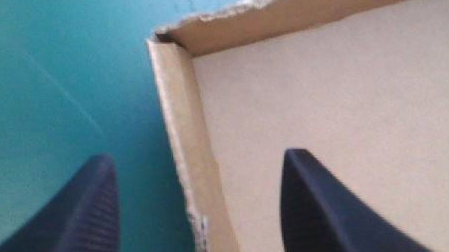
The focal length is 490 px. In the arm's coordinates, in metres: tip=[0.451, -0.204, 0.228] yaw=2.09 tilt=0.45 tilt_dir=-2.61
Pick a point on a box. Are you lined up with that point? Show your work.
Box: pixel (375, 64)
Going straight down, the gripper lands at: (199, 143)
Error right in the picture ~ 0.095 m
Error up in the picture ~ 0.039 m
Picture right, in the arm's axes = (cos(yaw), sin(yaw)) = (cos(2.09), sin(2.09)) = (-0.496, 0.868)
Picture up, in the arm's axes = (-sin(yaw), cos(yaw)) = (-0.868, -0.496)
Move = error right * picture right + error up * picture up = 0.095 * (-0.496, 0.868) + 0.039 * (-0.868, -0.496) = (-0.081, 0.063) m
Goal = tip + move = (0.451, -0.204) + (-0.081, 0.063) = (0.370, -0.141) m
Distance to move = sqrt((-0.081)**2 + 0.063**2) = 0.103 m
Lined up (within 0.02 m)? 0.103 >= 0.02, so no
